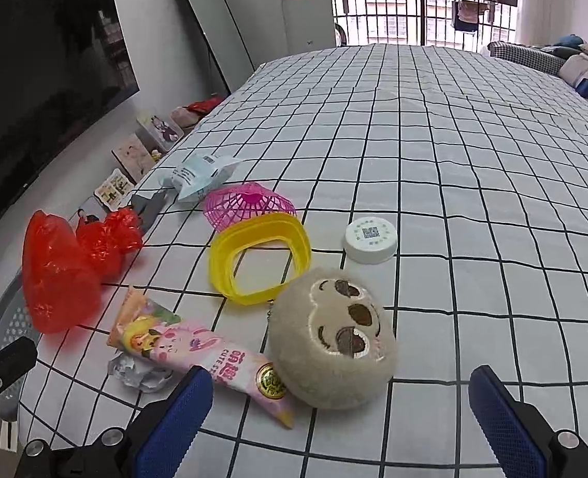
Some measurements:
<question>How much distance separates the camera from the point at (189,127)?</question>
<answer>158.3 centimetres.</answer>
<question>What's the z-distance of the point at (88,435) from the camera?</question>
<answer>15.6 centimetres.</answer>
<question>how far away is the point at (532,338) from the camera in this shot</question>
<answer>14.7 centimetres.</answer>
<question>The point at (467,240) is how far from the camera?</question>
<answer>21.5 centimetres.</answer>
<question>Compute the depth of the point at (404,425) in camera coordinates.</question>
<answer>13.2 centimetres.</answer>
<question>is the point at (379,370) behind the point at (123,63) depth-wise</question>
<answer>No.</answer>
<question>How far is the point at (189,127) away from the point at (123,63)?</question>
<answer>55.3 centimetres.</answer>
